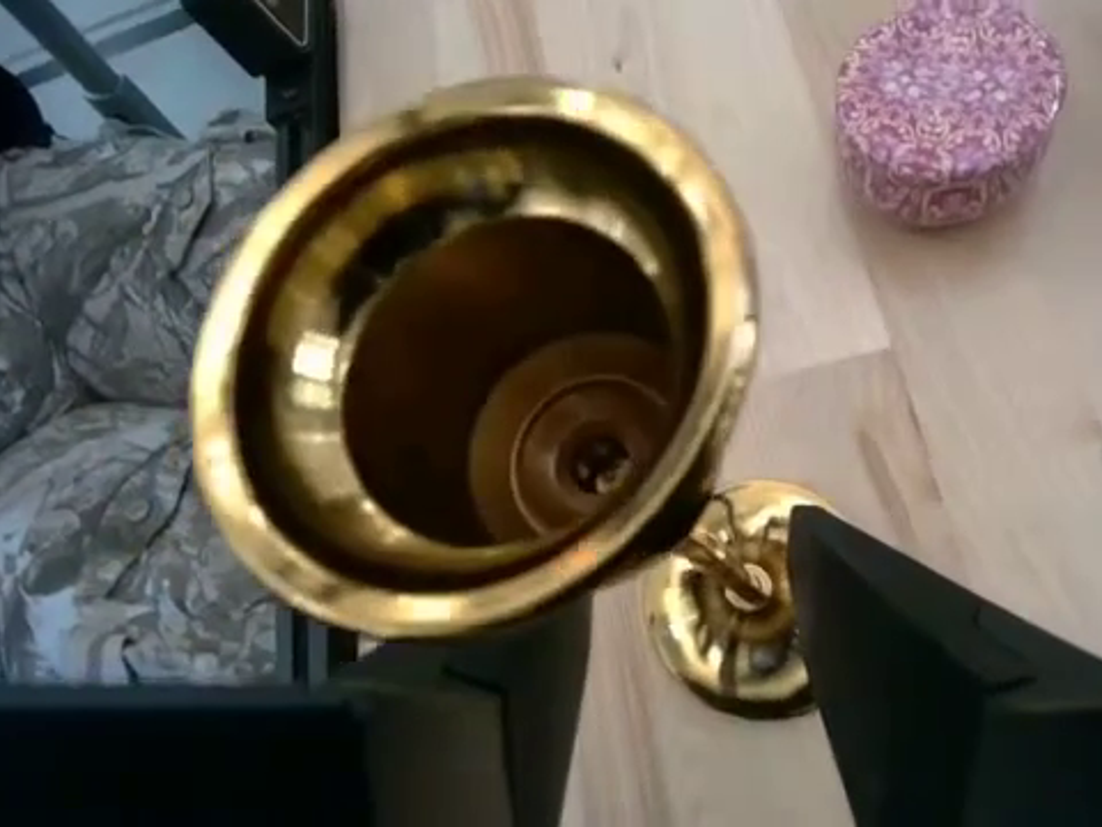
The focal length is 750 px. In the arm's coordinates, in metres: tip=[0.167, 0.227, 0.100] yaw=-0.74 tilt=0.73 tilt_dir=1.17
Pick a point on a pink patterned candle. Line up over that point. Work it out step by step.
Pink patterned candle: at (951, 81)
Where the gripper would land: (778, 599)
Error right in the image ≈ 0.058 m
Error up in the image ≈ 0.135 m
Image right, in the arm's axes = (cos(yaw), sin(yaw)) = (cos(-0.74), sin(-0.74)) = (0.738, -0.674)
Image up, in the arm's axes = (-sin(yaw), cos(yaw)) = (0.674, 0.738)
Move = error right * image right + error up * image up = 0.058 * (0.738, -0.674) + 0.135 * (0.674, 0.738) = (0.134, 0.061) m
New position = tip + move = (0.167, 0.227) + (0.134, 0.061) = (0.301, 0.288) m
Length of the move = sqrt(0.134^2 + 0.061^2) = 0.147 m
Already lined up (within 0.02 m)? 0.147 >= 0.02, so no
